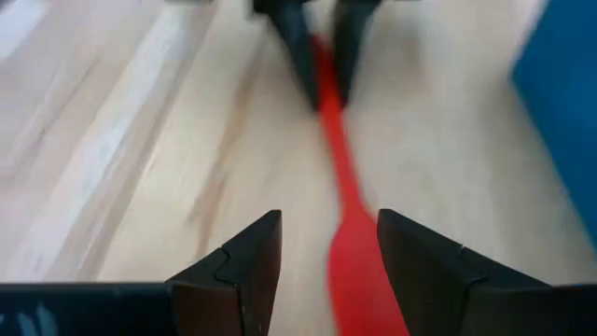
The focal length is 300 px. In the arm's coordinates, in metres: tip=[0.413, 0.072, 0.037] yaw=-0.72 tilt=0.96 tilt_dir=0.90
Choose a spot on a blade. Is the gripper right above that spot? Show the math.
Blade: at (359, 271)
Spot straight below the gripper: (328, 256)
Offset right in the picture ≈ 0.014 m
Offset up in the picture ≈ -0.007 m
Picture right, in the arm's axes = (cos(yaw), sin(yaw)) = (cos(-0.72), sin(-0.72)) = (0.752, -0.659)
Picture up, in the arm's axes = (-sin(yaw), cos(yaw)) = (0.659, 0.752)
Move = offset right · picture right + offset up · picture up = 0.014 · (0.752, -0.659) + (-0.007) · (0.659, 0.752) = (0.006, -0.014) m
Goal = tip + move = (0.413, 0.072) + (0.006, -0.014) = (0.419, 0.058) m
Distance to move = √(0.006² + (-0.014)²) = 0.015 m
Lined up (within 0.02 m)? 0.015 < 0.02, so yes
